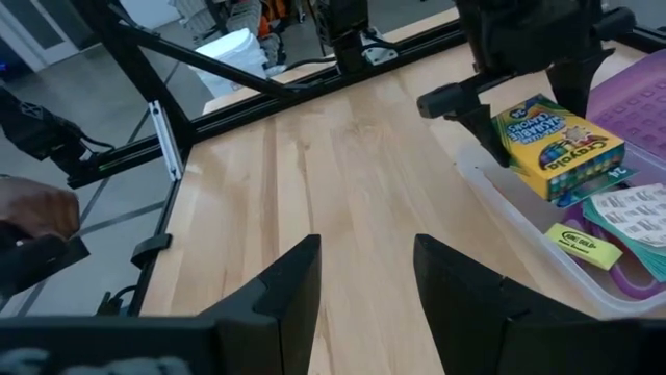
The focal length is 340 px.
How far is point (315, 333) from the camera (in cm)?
31.5
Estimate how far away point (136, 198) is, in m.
2.264
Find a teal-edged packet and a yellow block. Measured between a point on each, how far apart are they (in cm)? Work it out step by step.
Teal-edged packet: pixel (618, 173), depth ≈ 28.9 cm
Yellow block: pixel (581, 245), depth ≈ 26.4 cm
Difference across the image ≈ 7.7 cm
Depth difference = 28.9 − 26.4 = 2.5 cm
Distance = √(difference across the image² + depth difference²) = √(7.7² + 2.5²) = 8.1 cm
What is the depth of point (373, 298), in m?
0.322
